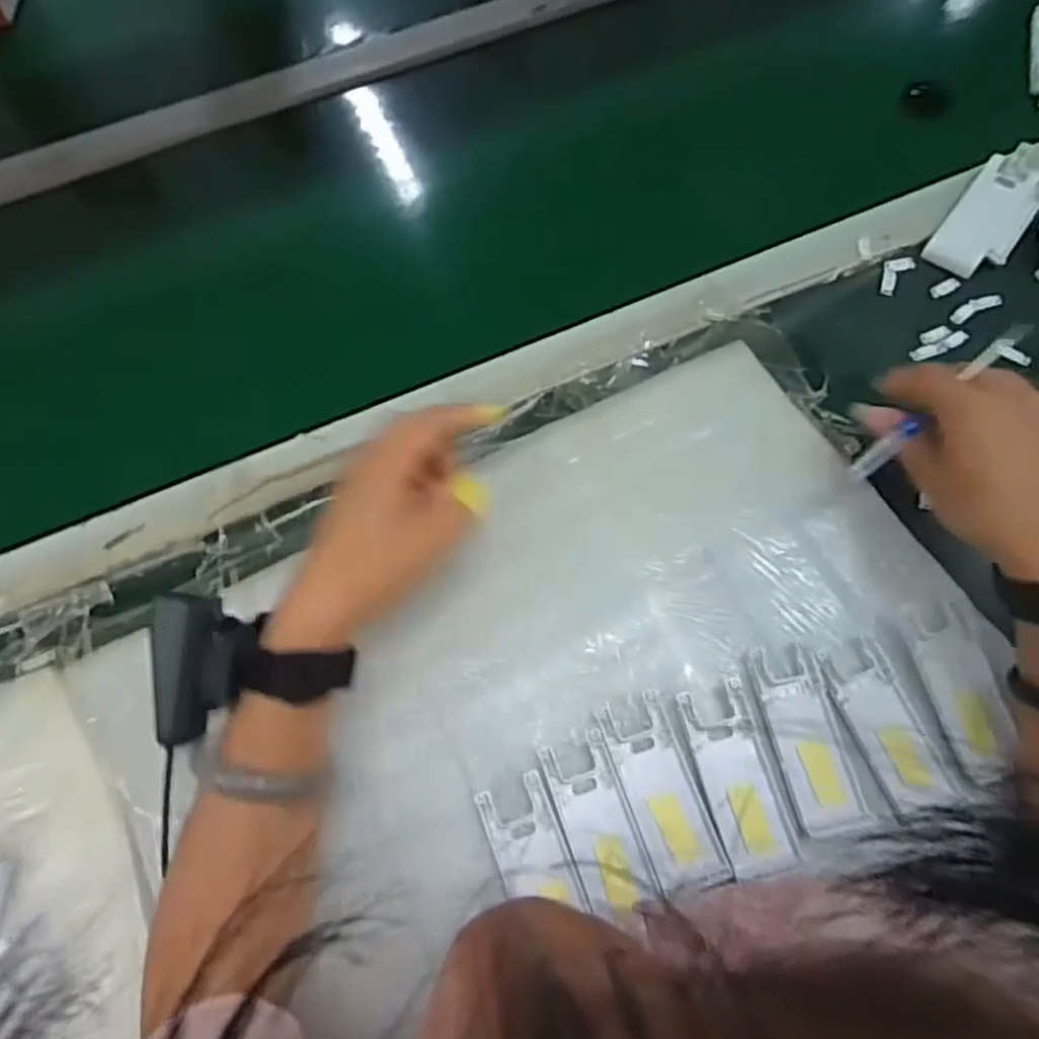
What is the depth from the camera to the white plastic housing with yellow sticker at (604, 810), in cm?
42.3
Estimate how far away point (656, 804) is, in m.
0.416
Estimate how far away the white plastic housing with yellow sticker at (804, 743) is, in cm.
43.5
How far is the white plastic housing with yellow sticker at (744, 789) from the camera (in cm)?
42.5
